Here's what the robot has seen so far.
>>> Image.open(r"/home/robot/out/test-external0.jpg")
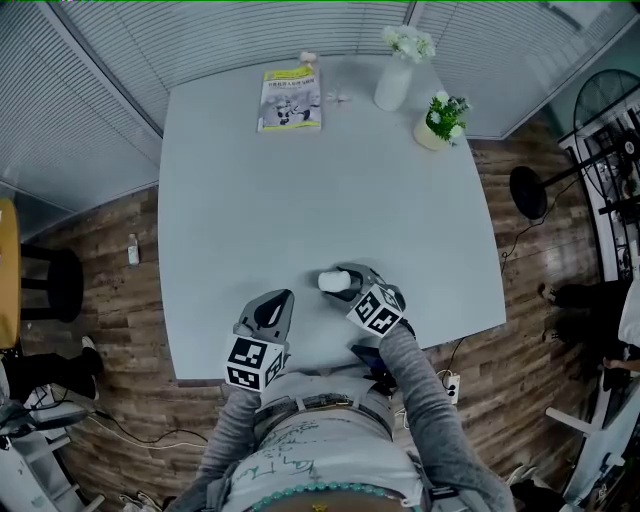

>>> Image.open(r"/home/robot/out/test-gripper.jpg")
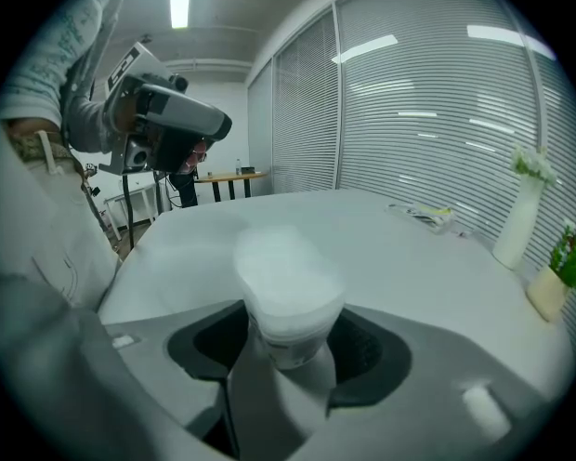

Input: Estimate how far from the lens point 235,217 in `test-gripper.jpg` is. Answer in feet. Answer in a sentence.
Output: As far as I can tell, point 235,217 in `test-gripper.jpg` is 1.1 feet from the camera.
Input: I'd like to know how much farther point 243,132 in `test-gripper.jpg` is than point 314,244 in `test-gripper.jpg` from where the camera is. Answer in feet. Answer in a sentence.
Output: Point 243,132 in `test-gripper.jpg` is more remote from the camera than point 314,244 in `test-gripper.jpg` by 7.0 feet.
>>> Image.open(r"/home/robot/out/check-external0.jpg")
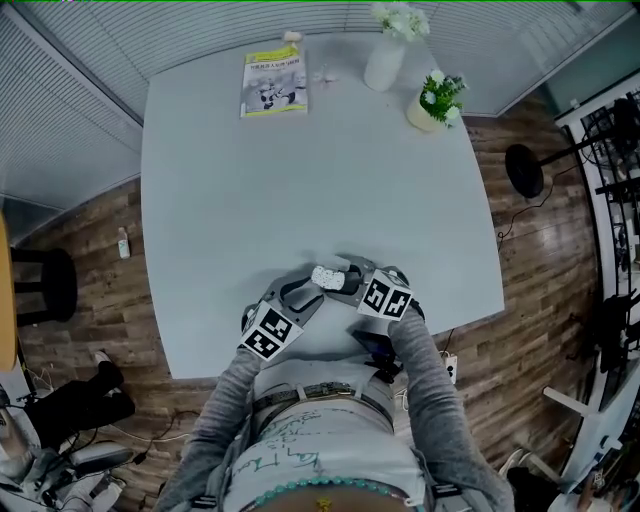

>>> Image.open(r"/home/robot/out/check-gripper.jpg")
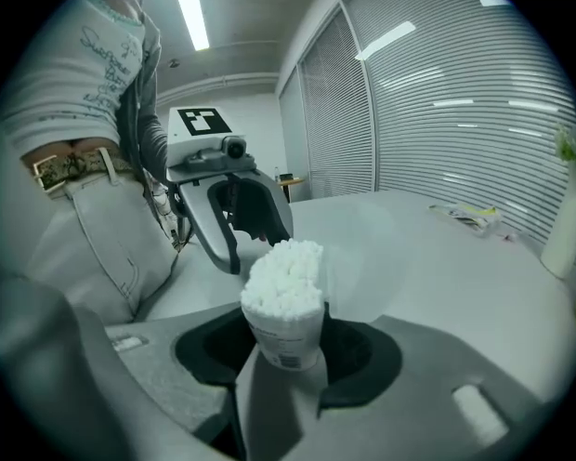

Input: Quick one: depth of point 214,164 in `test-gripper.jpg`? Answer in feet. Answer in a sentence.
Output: Seen from the camera, point 214,164 in `test-gripper.jpg` lies at a depth of 7.8 feet.
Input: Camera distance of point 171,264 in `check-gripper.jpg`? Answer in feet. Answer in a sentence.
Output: Looking through the camera, point 171,264 in `check-gripper.jpg` is about 0.7 feet away.
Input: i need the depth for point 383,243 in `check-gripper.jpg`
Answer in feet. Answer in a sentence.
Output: Seen from the camera, point 383,243 in `check-gripper.jpg` lies at a depth of 0.7 feet.
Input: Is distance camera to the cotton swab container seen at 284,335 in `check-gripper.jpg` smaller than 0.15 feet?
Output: No.
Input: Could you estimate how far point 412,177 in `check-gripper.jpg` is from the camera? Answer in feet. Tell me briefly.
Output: Point 412,177 in `check-gripper.jpg` lies at roughly 2.0 feet from the camera.
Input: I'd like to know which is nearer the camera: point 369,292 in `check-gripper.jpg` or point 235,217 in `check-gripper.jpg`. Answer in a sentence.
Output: When point 369,292 in `check-gripper.jpg` and point 235,217 in `check-gripper.jpg` are compared by distance to the camera, the closer is point 369,292 in `check-gripper.jpg`.
